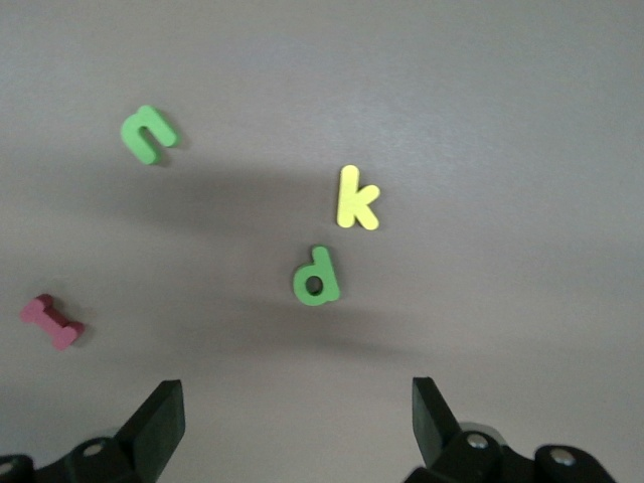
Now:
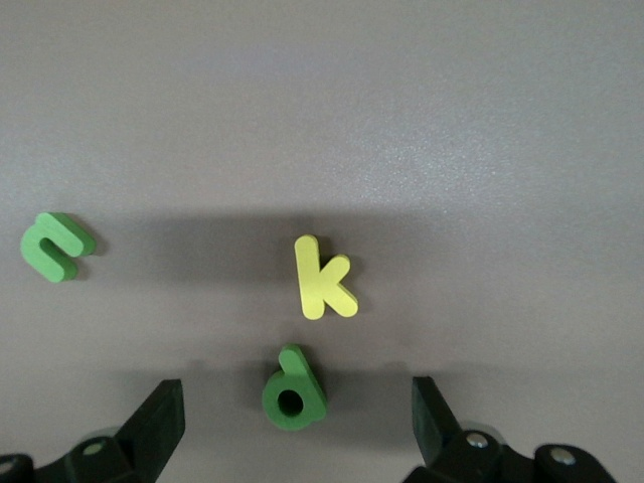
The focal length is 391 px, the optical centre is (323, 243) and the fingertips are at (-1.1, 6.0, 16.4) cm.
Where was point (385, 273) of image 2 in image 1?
[402, 203]
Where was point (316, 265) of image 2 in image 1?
[354, 188]
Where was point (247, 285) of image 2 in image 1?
[296, 194]
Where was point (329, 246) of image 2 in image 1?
[364, 176]
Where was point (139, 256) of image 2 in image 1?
[215, 156]
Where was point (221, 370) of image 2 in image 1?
[264, 255]
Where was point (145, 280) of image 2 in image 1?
[217, 176]
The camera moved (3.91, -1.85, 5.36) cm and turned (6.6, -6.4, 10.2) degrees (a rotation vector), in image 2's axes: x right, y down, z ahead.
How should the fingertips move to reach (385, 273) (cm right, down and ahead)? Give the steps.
Same point in image 1: (402, 203)
Lens distortion: small
Corrected for the turn = (402, 203) rotated by (-6.6, 6.4, -10.2) degrees = (443, 230)
Parallax in x = 443 − 385 = 58 px
Pixels from centre = 443 − 323 = 120 px
Depth = (focal length × move right − pixels from centre × move ahead) / parallax = (391 × 3.91 − 120 × 5.36) / 58 = (1528.81 − 643.2) / 58 = 885.61 / 58 = 15.3 cm
Right of the camera = (x − centre x) × depth / focal length = (385 − 323) × 15.3 / 391 = 2.4 cm
Down from the camera = (y − centre y) × depth / focal length = (273 − 243) × 15.3 / 391 = 1.2 cm
Offset = (right, down, depth) − fingertips = (2.4, 1.2, 15.3) − (-1.1, 6.0, 16.4) = (3.5, -4.8, -1.1) cm
Between the fingers? no
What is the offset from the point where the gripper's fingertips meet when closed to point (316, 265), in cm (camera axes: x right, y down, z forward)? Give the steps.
Same point in image 1: (354, 188)
Lens distortion: small
Corrected for the turn = (354, 188) rotated by (-6.6, 6.4, -10.2) degrees = (391, 224)
Parallax in x = 391 − 316 = 75 px
Pixels from centre = 391 − 323 = 68 px
Depth = (focal length × move right − pixels from centre × move ahead) / parallax = (391 × 3.91 − 68 × 5.36) / 75 = (1528.81 − 364.48) / 75 = 1164.33 / 75 = 15.5 cm
Right of the camera = (x − centre x) × depth / focal length = (316 − 323) × 15.5 / 391 = -0.3 cm
Down from the camera = (y − centre y) × depth / focal length = (265 − 243) × 15.5 / 391 = 0.9 cm
Offset = (right, down, depth) − fingertips = (-0.3, 0.9, 15.5) − (-1.1, 6.0, 16.4) = (0.8, -5.1, -0.9) cm
Between the fingers? no
